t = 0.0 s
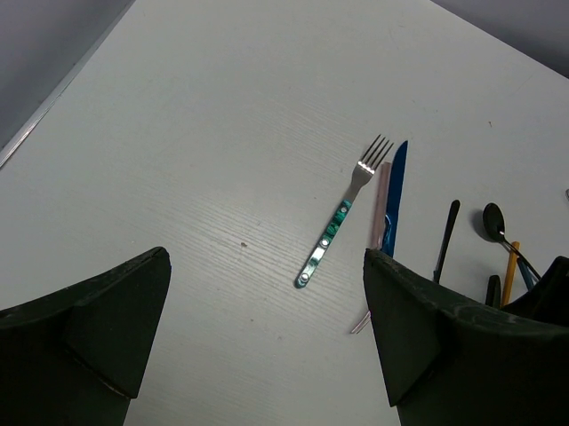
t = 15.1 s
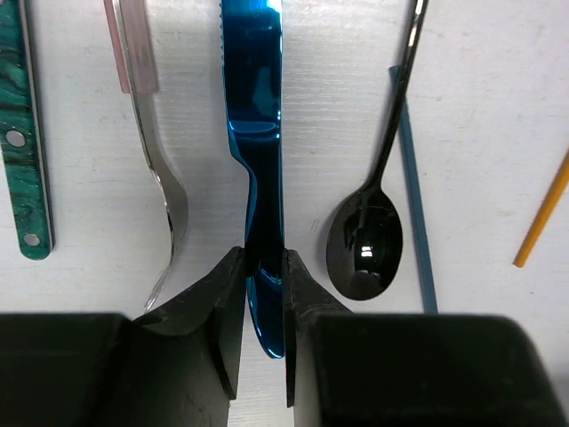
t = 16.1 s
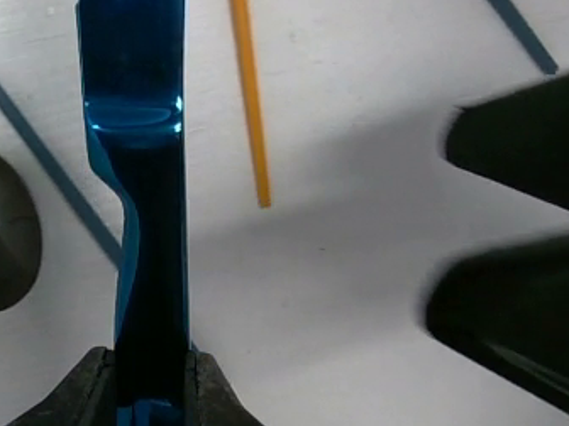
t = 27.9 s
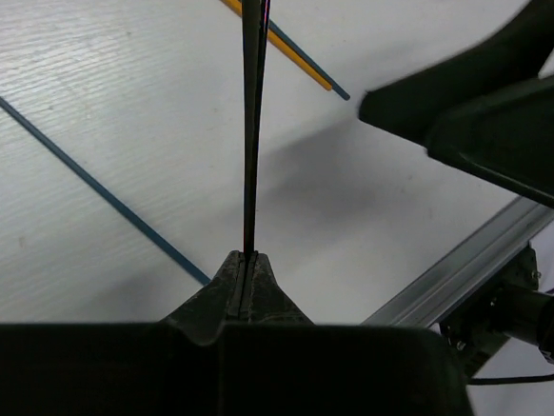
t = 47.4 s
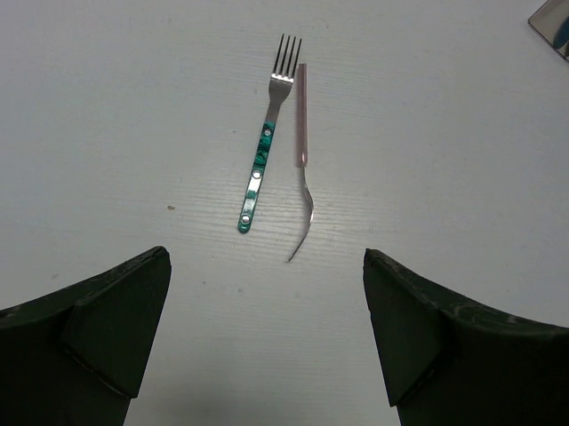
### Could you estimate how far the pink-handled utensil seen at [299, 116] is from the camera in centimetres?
approximately 37.1 centimeters

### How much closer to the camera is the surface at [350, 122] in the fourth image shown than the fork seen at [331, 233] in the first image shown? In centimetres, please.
6.7 centimeters

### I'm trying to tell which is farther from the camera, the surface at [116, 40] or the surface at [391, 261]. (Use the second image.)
the surface at [391, 261]

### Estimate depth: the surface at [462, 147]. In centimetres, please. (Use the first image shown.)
approximately 48.2 centimeters

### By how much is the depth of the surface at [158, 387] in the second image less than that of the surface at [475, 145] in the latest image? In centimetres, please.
34.3 centimeters

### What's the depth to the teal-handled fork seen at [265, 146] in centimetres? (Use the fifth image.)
approximately 35.1 centimeters

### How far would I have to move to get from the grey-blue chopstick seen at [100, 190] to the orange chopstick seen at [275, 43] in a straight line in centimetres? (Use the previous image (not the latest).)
approximately 16.4 centimeters

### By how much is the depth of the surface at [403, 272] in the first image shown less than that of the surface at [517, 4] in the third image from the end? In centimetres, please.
16.8 centimeters

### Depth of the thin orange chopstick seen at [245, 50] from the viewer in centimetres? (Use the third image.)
approximately 23.3 centimeters

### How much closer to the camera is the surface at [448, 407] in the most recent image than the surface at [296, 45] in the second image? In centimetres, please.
5.5 centimeters

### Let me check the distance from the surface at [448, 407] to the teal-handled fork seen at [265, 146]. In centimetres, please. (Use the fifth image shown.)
approximately 30.2 centimeters

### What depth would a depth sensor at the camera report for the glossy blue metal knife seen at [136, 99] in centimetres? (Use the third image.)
approximately 12.5 centimeters

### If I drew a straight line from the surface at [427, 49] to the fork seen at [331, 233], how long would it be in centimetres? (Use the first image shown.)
approximately 33.9 centimeters

